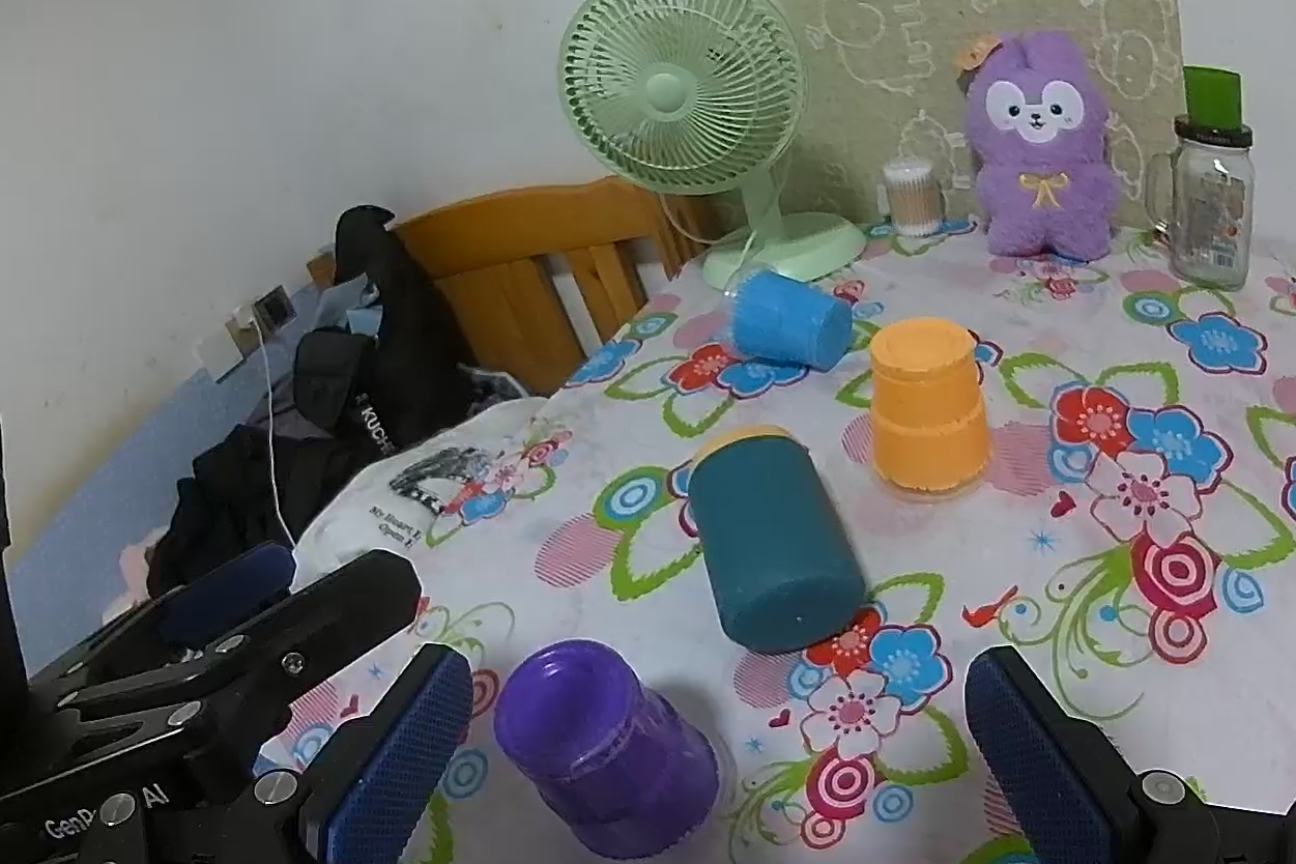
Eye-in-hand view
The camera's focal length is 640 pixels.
The blue cup seen at (787, 319) width? Around 5.9cm.
how long is the orange cup seen at (926, 385) Around 9.1cm.
What is the longest measurement of the blue cup seen at (787, 319)? Around 8.8cm.
Work out whether the orange cup seen at (926, 385) or the green fan seen at (679, 62) is the more distant one. The green fan.
